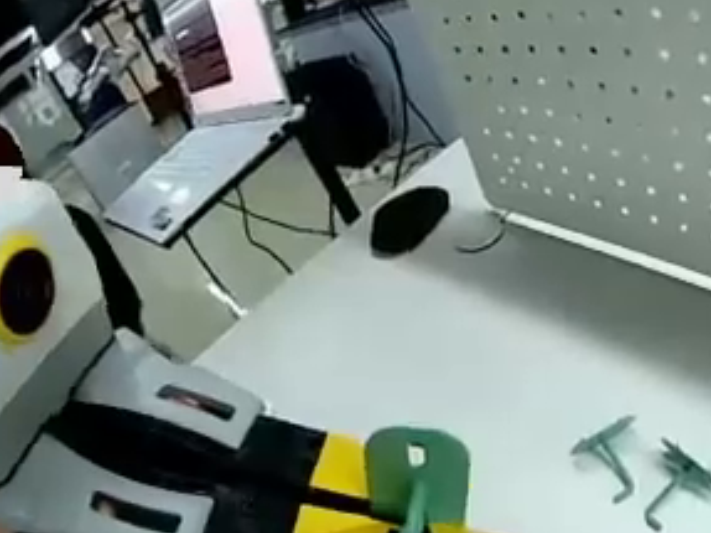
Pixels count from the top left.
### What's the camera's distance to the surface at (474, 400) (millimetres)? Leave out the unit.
354

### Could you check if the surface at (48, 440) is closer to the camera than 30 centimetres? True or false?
true

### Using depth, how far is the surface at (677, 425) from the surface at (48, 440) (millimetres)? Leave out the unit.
318

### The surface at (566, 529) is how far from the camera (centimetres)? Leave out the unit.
25

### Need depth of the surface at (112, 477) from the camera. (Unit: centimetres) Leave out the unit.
12

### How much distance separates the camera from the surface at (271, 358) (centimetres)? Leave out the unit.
50

